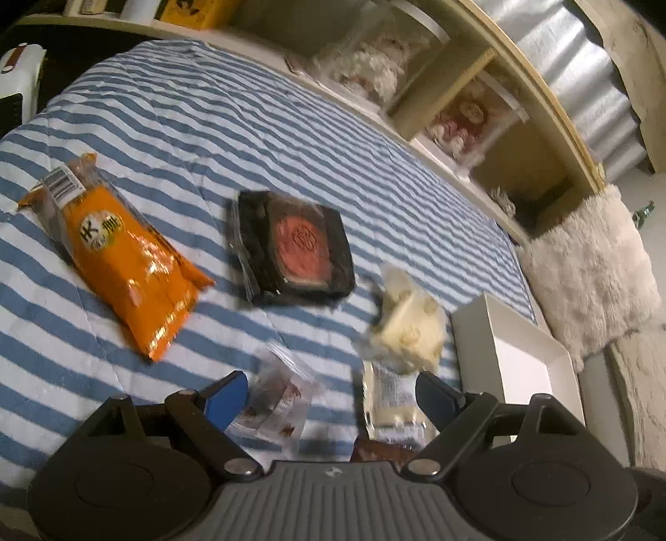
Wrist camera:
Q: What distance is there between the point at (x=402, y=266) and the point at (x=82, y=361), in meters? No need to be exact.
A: 0.28 m
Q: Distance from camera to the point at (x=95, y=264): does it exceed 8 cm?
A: Yes
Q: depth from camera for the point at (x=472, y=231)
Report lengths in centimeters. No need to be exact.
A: 49 cm
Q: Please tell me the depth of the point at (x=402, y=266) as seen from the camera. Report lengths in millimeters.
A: 312 mm
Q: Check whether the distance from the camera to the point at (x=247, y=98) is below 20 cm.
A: No
